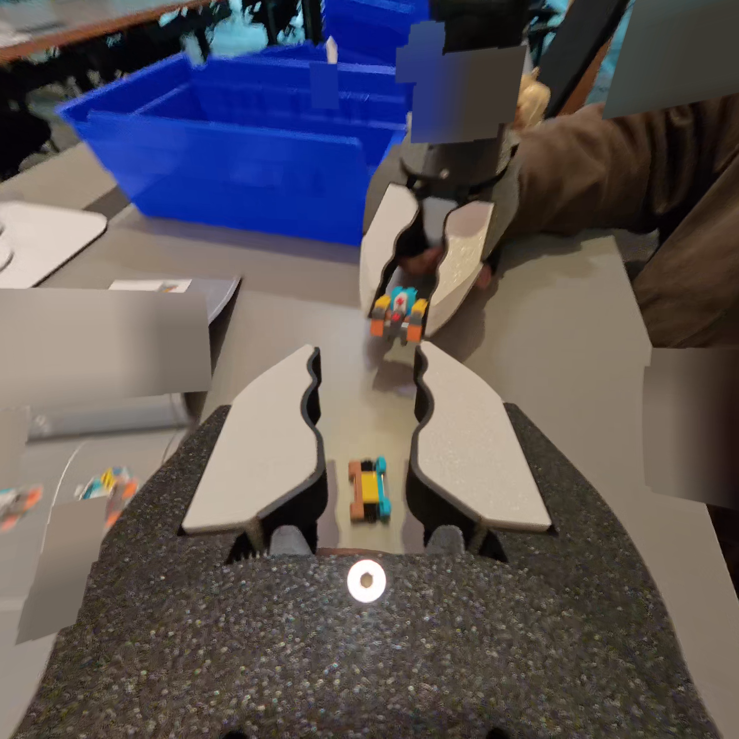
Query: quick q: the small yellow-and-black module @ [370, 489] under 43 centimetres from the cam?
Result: Yes.
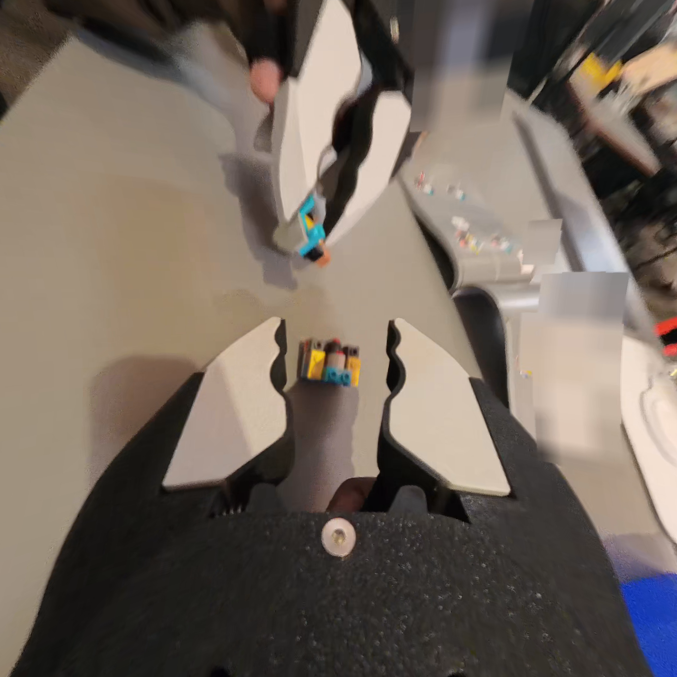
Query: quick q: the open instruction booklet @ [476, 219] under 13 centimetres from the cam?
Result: No.
